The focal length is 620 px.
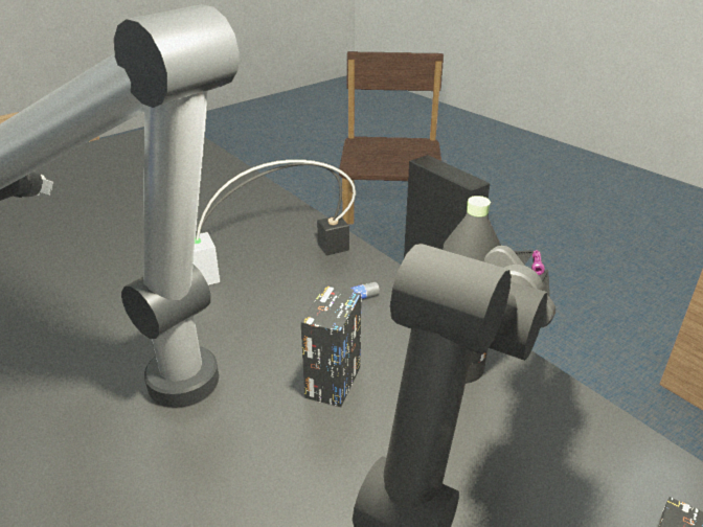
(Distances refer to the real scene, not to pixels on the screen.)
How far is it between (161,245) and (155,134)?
165mm

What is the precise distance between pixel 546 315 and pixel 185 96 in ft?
1.67

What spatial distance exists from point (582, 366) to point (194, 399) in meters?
1.70

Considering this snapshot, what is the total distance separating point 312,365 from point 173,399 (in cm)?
22.3

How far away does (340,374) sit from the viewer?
0.93m

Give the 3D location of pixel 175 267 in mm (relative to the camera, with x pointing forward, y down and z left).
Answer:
(830, 5, 237)

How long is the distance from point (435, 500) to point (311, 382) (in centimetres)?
37.3

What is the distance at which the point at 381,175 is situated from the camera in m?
2.56

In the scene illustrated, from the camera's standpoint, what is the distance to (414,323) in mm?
559

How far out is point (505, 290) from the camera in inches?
22.22

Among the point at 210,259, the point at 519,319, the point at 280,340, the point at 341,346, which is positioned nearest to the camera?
the point at 519,319

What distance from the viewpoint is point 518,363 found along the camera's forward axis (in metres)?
1.05

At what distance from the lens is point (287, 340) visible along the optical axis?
3.602 ft

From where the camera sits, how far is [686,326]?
6.616 feet

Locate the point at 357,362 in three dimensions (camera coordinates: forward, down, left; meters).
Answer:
(1.011, 0.162, -0.009)

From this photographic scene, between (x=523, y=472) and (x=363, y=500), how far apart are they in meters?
0.33

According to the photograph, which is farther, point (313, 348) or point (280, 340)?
point (280, 340)

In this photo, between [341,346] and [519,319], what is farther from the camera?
[341,346]

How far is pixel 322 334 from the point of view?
0.89 meters

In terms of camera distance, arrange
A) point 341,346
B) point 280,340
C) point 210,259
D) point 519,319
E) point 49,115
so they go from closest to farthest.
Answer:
point 519,319, point 49,115, point 341,346, point 280,340, point 210,259

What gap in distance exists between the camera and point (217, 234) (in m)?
1.41

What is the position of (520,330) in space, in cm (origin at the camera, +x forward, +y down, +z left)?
(65.2, 7.1, -17.9)

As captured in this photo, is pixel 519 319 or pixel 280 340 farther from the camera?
pixel 280 340
